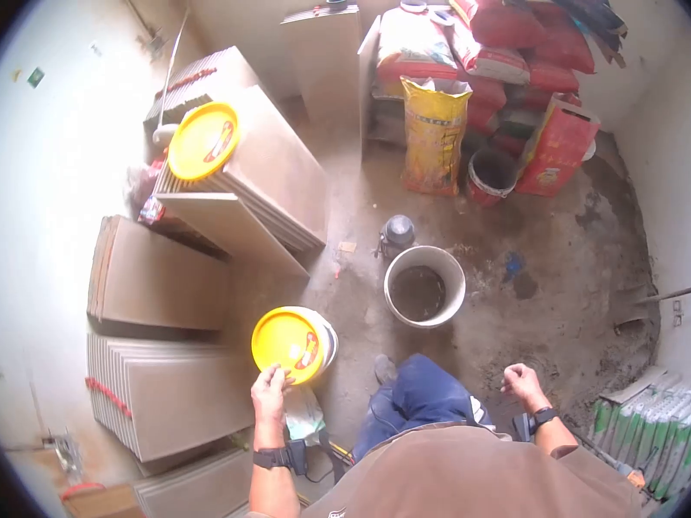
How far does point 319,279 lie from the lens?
4.371ft

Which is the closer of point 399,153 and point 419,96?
point 419,96

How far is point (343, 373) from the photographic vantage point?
1.199 metres

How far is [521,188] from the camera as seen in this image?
114.4 cm

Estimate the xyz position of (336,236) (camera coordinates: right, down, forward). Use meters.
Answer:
(-0.048, -0.117, 1.380)

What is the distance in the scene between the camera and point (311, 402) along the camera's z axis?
1.094 metres

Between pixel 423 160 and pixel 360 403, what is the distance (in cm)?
116.5

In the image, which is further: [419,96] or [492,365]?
[492,365]

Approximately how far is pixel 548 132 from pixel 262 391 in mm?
1379

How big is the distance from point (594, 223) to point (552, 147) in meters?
0.574

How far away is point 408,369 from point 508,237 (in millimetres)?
928

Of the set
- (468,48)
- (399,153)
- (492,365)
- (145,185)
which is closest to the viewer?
(468,48)

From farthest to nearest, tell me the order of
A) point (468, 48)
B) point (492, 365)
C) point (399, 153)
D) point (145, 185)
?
point (399, 153), point (492, 365), point (145, 185), point (468, 48)

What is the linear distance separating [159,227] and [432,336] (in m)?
1.307

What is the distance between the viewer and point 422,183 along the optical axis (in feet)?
3.923

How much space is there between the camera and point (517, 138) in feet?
3.267

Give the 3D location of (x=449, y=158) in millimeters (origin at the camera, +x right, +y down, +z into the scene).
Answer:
(460, -450, 1065)

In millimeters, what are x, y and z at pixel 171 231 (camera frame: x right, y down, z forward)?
(-763, -113, 977)

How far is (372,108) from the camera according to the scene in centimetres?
119.7

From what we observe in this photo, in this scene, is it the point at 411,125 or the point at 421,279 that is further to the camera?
the point at 421,279

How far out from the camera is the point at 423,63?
814mm

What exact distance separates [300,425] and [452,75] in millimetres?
1560

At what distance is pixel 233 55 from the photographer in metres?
0.859
